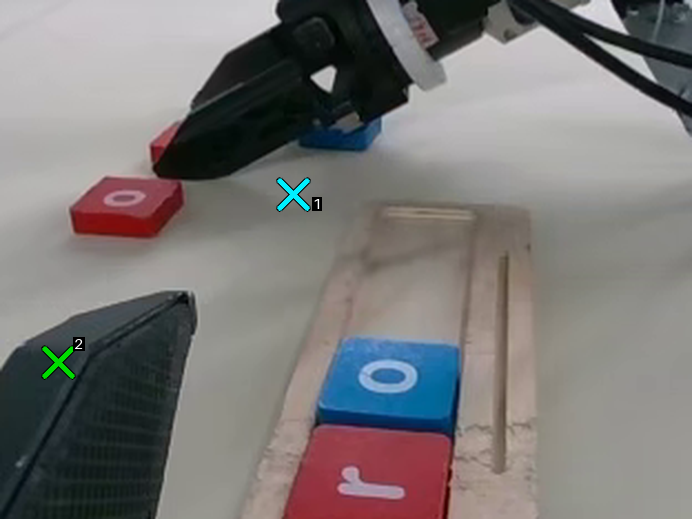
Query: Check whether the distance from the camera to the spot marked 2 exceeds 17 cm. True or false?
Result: False
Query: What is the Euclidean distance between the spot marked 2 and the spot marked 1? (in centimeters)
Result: Approximately 25.1 cm
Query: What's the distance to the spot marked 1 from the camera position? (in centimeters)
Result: Approximately 32.5 cm
